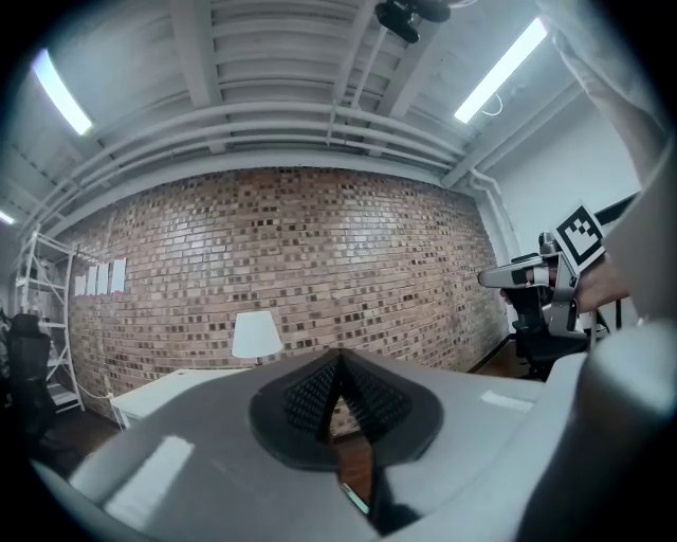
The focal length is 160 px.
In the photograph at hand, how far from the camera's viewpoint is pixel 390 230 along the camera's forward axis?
55.21 inches

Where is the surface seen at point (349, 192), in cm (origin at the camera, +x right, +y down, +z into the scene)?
(10.6, -73.0, 138.6)

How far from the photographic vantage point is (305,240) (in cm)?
117.3

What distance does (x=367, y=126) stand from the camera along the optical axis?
4.239ft

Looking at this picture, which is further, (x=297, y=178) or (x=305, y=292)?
(x=297, y=178)

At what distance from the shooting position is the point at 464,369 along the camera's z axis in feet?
4.225

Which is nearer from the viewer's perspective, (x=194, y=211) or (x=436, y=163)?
(x=194, y=211)

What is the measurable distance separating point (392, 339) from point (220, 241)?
1.509 meters

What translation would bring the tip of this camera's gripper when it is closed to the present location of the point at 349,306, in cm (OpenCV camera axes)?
(7.5, 20.7, 103.5)

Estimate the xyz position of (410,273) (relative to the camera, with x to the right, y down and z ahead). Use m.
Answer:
(0.650, 0.025, 1.351)

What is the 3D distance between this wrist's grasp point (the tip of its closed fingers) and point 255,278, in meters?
1.078

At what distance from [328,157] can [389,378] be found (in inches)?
72.41

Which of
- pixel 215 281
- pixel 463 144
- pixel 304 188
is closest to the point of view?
pixel 215 281

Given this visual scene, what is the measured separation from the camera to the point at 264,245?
1089 millimetres

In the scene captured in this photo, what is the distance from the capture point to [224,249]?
1006mm

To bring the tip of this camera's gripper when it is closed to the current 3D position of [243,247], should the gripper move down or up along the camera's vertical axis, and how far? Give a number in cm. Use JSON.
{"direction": "up", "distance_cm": 22.4}

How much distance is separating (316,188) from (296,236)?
0.501 meters

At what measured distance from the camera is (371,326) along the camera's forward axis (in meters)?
1.151

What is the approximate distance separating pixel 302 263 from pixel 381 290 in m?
0.650

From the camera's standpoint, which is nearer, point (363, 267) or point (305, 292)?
point (305, 292)

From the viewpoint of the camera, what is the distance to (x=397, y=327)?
1.201 metres

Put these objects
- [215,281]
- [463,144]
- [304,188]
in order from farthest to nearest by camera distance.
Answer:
[463,144] > [304,188] > [215,281]

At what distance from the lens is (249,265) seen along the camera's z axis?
3.380 ft

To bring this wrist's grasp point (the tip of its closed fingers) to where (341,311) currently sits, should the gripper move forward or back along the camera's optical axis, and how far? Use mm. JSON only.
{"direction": "forward", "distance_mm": 1010}

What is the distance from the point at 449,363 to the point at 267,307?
1719 mm

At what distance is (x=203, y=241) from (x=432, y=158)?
8.670 feet

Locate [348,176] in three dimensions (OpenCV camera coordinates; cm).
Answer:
(10.2, -93.3, 143.5)
